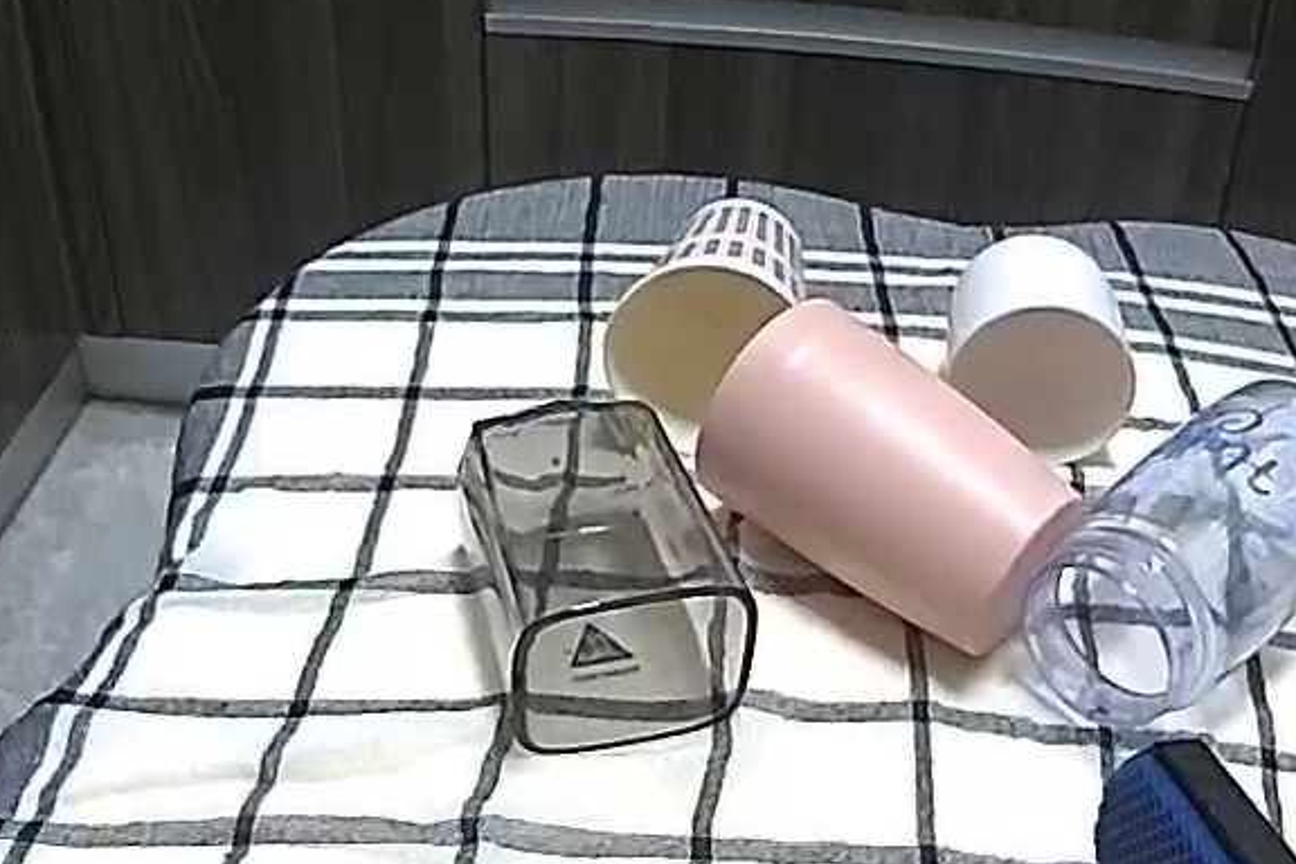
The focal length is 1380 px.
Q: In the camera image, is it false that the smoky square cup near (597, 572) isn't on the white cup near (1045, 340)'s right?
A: no
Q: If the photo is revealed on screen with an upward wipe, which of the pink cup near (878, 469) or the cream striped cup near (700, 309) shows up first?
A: the pink cup
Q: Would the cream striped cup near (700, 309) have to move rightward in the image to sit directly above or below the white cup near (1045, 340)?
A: yes
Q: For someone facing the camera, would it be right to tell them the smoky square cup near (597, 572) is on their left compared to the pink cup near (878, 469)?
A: no
